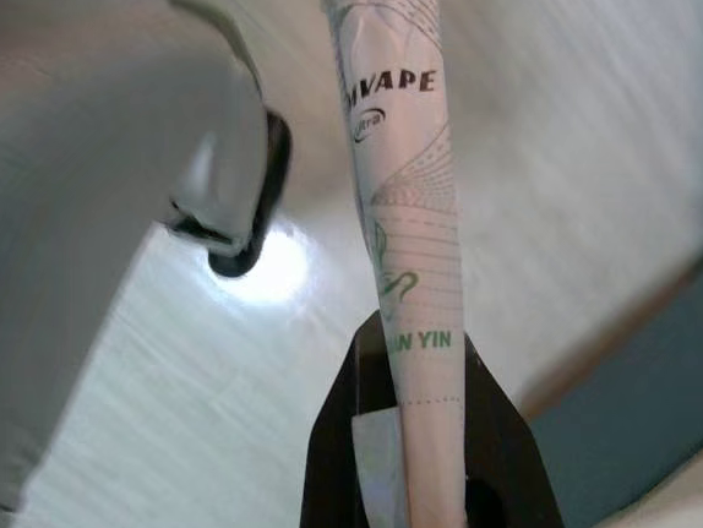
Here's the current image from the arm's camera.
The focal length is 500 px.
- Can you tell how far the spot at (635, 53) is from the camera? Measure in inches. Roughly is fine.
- 21 inches
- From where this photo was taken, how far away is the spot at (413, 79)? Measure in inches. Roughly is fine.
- 3 inches
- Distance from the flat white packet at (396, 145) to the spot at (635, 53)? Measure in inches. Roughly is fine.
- 23 inches
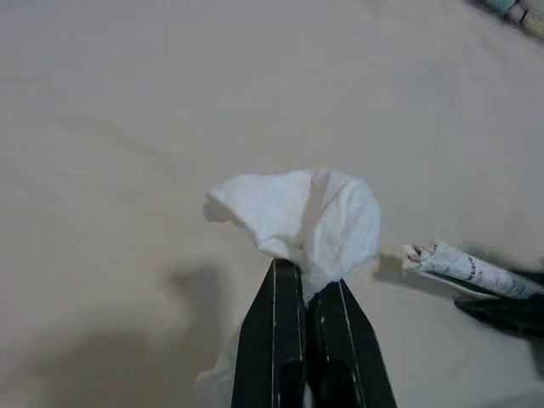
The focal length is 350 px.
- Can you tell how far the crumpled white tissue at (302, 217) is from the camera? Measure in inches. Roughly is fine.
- 4 inches
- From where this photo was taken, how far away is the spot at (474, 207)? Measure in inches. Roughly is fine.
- 12 inches
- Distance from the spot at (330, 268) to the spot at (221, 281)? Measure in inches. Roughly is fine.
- 6 inches
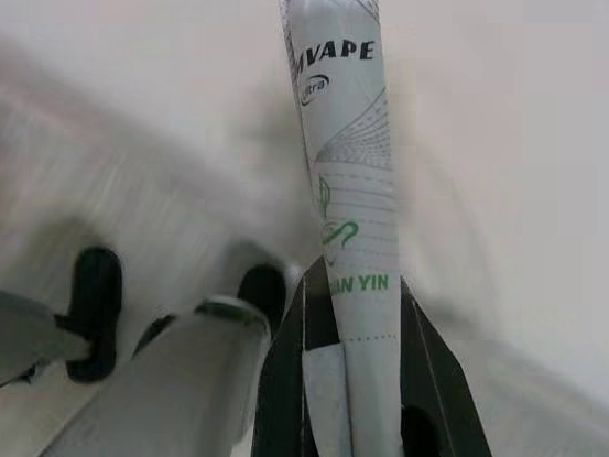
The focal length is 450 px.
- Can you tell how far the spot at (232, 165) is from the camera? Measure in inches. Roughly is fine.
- 7 inches
